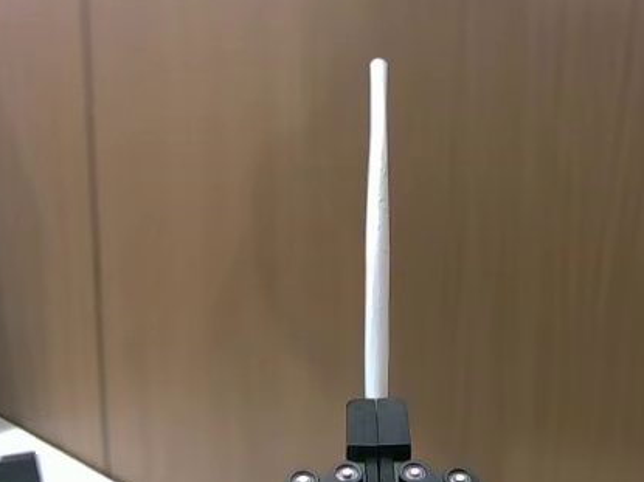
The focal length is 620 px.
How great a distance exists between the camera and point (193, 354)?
553 millimetres

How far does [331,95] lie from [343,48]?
0.102ft

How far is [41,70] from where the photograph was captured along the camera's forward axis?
0.68 metres

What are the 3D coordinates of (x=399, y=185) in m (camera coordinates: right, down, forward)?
(0.050, -0.035, 0.394)

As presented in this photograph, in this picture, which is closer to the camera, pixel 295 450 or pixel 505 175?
pixel 505 175

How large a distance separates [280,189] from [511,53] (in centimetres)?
19.4

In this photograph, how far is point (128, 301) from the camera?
61.5 centimetres

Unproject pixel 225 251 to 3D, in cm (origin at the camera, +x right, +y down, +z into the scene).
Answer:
(-7.9, 1.0, 51.0)

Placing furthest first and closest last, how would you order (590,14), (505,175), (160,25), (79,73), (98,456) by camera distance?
(98,456)
(79,73)
(160,25)
(505,175)
(590,14)

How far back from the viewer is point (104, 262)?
0.64 metres

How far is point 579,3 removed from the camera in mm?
317

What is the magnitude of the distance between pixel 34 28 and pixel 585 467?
0.68 m

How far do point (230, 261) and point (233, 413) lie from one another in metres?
0.13

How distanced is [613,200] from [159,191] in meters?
0.39

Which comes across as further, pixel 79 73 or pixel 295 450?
pixel 79 73

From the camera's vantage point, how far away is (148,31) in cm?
55.2

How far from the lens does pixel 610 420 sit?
322 millimetres

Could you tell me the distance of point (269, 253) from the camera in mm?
478

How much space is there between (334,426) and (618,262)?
23.7cm

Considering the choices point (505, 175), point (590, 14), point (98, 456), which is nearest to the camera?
point (590, 14)

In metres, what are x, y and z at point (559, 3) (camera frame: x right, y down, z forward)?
(0.124, -0.124, 0.324)

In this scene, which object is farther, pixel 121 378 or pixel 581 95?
pixel 121 378

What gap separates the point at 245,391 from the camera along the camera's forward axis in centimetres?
51.2
